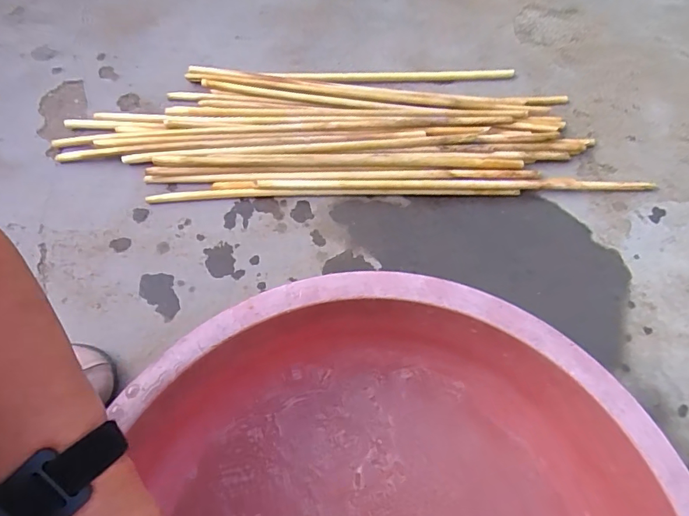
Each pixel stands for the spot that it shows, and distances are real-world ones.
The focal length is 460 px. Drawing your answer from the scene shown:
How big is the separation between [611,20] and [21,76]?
900mm

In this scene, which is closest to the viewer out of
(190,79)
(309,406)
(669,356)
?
(309,406)

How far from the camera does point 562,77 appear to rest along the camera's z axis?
66.2 centimetres

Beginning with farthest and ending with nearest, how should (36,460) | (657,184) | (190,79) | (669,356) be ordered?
(190,79) → (657,184) → (669,356) → (36,460)

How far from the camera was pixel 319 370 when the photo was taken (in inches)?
18.67

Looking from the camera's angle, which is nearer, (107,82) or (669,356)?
(669,356)

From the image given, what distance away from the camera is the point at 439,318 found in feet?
1.374

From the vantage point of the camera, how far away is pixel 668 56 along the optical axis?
648 millimetres

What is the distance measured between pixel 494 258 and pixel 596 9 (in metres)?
0.446

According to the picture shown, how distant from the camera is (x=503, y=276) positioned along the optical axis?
21.91 inches

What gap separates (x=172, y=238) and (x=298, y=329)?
0.251m

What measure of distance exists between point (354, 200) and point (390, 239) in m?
0.072

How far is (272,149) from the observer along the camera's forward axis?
618 mm

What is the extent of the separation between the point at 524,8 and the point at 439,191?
346mm

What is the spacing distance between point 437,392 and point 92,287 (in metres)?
0.414

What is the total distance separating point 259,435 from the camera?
0.455 metres

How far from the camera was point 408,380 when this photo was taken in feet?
1.570

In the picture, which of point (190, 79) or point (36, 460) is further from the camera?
point (190, 79)

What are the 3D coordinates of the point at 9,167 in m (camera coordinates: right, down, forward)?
(-0.467, -0.126, 0.647)

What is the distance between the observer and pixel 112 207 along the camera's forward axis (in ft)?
1.967

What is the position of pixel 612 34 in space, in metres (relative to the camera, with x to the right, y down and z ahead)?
(0.392, -0.327, 0.678)

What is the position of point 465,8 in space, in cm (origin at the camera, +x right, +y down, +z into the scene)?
(19.6, -40.6, 75.3)

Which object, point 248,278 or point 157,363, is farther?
point 248,278
